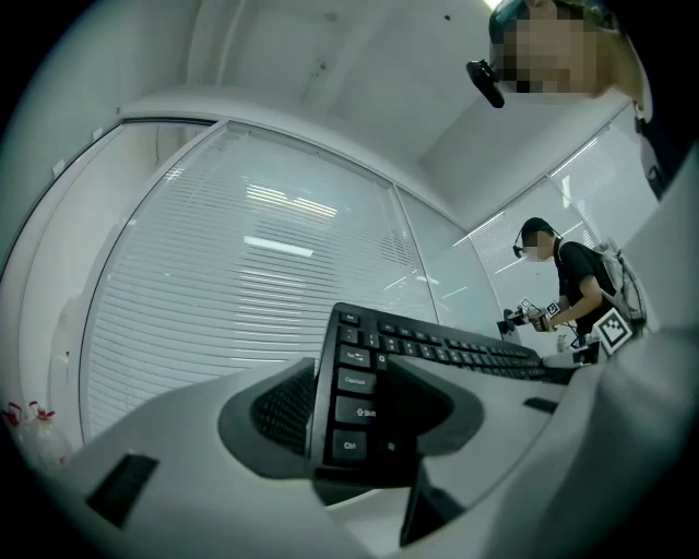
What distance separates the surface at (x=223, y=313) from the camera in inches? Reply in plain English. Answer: Depth: 12.6 inches.
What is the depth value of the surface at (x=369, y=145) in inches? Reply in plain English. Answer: It's roughly 51.9 inches from the lens.
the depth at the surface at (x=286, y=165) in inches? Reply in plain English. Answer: Looks like 26.8 inches.
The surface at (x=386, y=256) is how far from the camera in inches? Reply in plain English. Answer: I'd estimate 27.9 inches.
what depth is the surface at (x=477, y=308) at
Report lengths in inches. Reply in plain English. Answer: The camera is 38.2 inches from the surface at (x=477, y=308).
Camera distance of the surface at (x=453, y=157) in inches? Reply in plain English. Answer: Depth: 64.0 inches.
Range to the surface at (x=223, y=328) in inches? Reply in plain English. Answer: It's 12.1 inches away.
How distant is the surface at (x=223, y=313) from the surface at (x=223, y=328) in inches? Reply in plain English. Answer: Around 1.3 inches, point to point.
